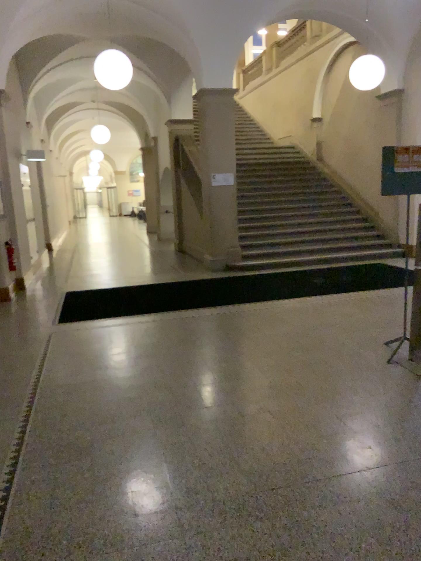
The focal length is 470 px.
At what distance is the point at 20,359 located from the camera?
14.5 feet

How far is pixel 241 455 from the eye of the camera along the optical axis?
269 centimetres

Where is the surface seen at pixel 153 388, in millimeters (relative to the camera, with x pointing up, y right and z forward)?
(-893, -441, 3678)

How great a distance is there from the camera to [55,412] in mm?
3346

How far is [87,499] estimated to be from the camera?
2.37 metres

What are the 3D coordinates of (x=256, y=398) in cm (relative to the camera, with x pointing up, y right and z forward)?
(-91, 34, 341)

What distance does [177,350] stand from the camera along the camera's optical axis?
450 cm

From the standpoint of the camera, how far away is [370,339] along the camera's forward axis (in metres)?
4.50

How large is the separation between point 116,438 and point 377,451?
1.57 metres

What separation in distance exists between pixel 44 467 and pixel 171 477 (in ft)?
2.50

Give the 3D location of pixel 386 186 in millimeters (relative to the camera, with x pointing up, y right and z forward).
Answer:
(730, 1461, 3877)

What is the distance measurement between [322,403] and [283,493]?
3.44 ft

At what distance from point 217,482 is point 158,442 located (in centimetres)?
55

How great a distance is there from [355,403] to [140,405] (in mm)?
1523

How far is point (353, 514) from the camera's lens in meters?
2.19

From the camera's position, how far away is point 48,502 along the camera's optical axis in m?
2.36

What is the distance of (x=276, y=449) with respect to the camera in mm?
2746
